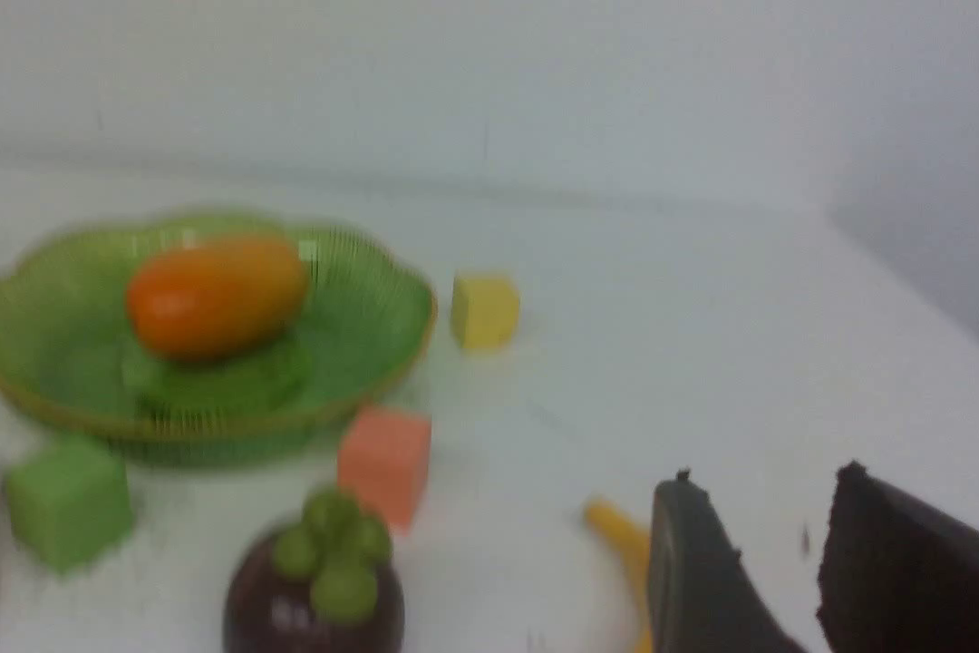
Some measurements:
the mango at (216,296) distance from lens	44.9 cm
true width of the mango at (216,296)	6.5 cm
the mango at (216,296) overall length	10.6 cm
